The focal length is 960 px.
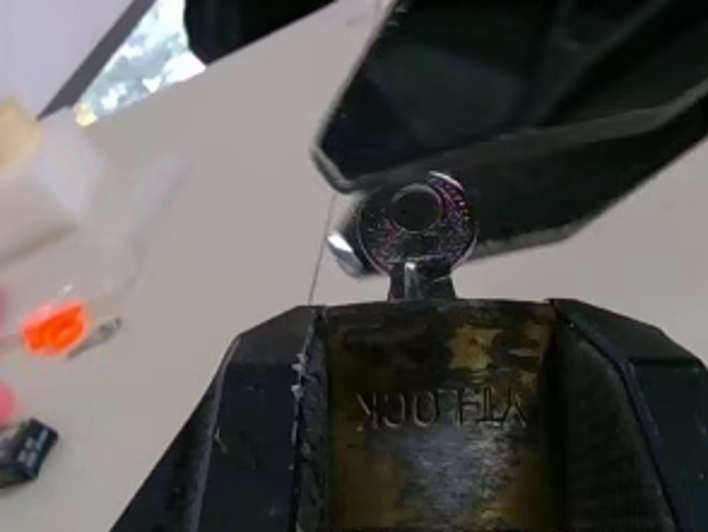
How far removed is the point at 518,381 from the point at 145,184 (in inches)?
21.88

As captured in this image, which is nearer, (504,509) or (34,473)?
(504,509)

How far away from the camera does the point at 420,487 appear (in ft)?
0.304

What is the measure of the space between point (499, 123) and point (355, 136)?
0.015 metres

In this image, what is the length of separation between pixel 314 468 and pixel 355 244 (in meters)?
0.033

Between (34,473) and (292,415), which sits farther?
(34,473)

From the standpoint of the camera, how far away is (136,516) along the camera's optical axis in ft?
0.225

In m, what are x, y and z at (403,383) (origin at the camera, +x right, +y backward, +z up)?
(0.005, -0.093, -0.012)

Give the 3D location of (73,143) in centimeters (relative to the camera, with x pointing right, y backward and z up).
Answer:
(-19.4, -65.4, 8.5)

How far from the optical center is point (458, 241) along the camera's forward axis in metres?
0.099

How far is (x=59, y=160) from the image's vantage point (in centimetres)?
63.4

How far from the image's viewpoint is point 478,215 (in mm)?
102

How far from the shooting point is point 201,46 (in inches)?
37.32

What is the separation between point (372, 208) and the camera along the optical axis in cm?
10.1

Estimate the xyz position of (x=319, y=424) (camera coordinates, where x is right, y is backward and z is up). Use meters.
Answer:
(-0.003, -0.083, -0.014)

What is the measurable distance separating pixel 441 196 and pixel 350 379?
0.021 metres

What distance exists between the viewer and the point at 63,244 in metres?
0.612

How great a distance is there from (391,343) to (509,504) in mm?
19

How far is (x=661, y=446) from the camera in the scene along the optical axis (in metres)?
0.068
